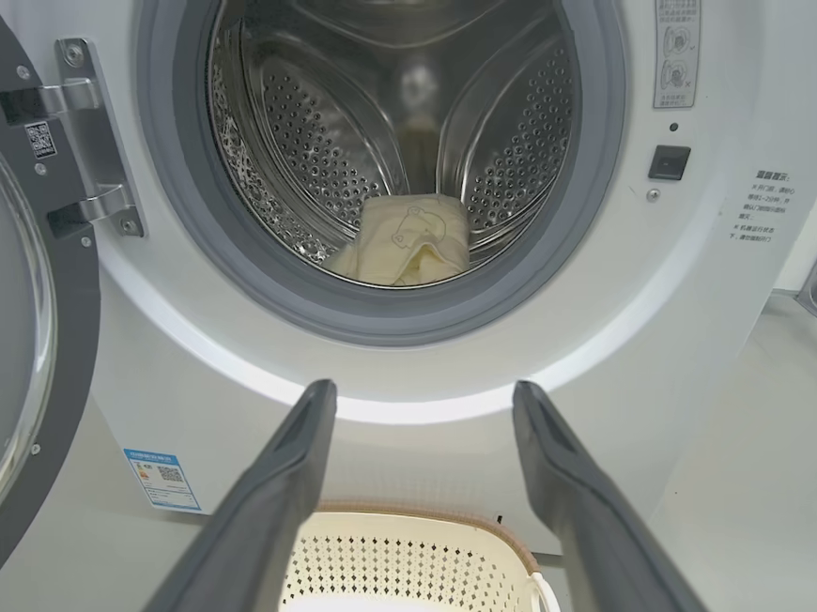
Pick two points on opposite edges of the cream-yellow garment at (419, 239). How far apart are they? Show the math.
Real size ≈ 13.4 cm
Endpoints: (353, 242), (468, 238)
Size in the image = √((468 − 353)² + (242 − 238)²) = 115 px
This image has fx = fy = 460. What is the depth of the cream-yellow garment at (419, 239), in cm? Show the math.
Distance = focal length × real size / size in the image = 460 × 13.4 / 115 = 53.6 cm
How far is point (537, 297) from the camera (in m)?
0.36
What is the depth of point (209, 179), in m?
0.36
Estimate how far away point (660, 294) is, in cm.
33.2
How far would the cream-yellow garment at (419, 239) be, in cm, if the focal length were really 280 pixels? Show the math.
Distance = focal length × real size / size in the image = 280 × 13.4 / 115 = 32.6 cm
